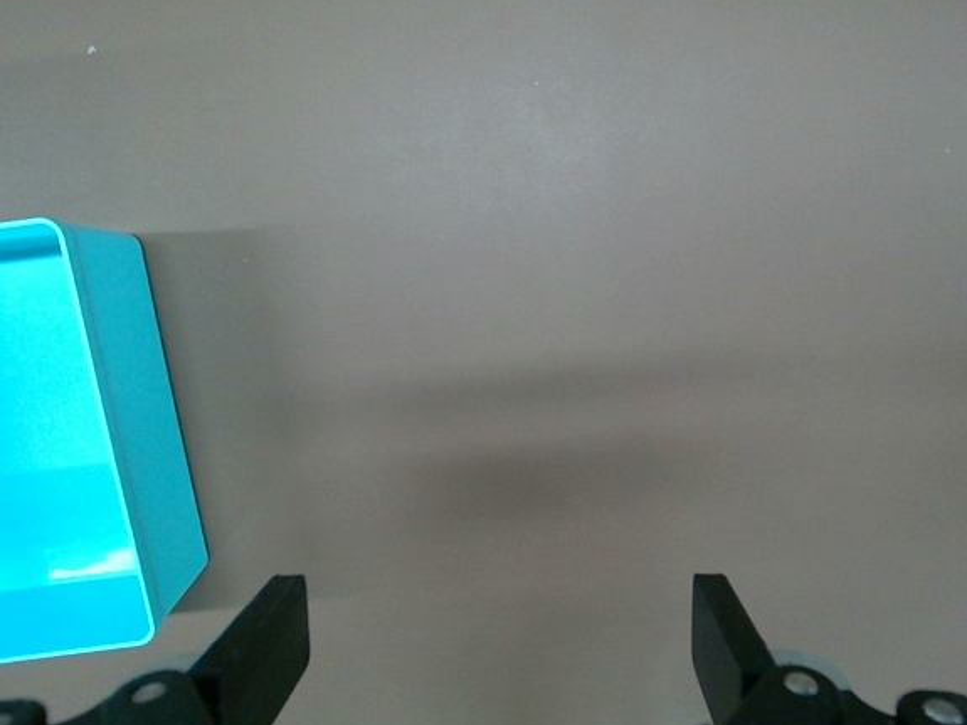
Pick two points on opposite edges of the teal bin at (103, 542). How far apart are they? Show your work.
Real size ~ 32.1 cm
Edge pixels: (103, 231), (103, 648)
Apparent size = 648 - 231 = 417 px
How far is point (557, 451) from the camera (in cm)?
57.1
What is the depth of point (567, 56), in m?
0.52
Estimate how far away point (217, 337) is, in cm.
55.5
